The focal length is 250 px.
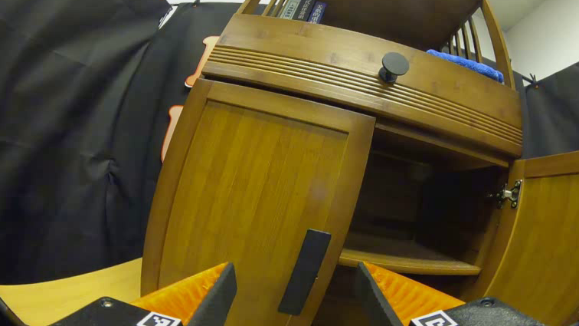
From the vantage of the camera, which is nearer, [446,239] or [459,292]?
[459,292]

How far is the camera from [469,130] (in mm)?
306

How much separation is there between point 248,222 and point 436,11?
88.5 cm

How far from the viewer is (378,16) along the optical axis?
0.684 meters

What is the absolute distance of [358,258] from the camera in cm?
31.8

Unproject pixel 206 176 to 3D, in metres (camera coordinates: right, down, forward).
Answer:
(-0.117, 0.023, 0.331)

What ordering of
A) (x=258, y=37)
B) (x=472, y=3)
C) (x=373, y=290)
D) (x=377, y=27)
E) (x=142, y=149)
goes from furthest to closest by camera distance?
(x=142, y=149)
(x=377, y=27)
(x=472, y=3)
(x=258, y=37)
(x=373, y=290)

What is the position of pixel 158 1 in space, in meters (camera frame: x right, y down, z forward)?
(-0.709, -0.935, 0.878)

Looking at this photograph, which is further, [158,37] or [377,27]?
[158,37]

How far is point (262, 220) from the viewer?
1.068 feet

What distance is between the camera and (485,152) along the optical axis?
0.314m

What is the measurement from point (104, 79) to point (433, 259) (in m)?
1.250

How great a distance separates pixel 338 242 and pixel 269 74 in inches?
11.41

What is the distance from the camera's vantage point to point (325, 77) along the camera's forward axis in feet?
1.105

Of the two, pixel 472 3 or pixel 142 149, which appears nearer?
pixel 472 3

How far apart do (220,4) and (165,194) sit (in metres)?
1.193

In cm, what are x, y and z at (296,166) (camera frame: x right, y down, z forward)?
(0.9, 0.5, 33.1)

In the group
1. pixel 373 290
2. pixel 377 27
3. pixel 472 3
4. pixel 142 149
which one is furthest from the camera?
pixel 142 149

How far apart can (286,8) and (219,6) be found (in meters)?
0.693

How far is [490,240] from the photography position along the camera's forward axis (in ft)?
0.993

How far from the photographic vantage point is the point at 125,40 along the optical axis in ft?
2.564

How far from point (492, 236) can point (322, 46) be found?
1.562ft

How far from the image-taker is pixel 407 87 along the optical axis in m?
0.328
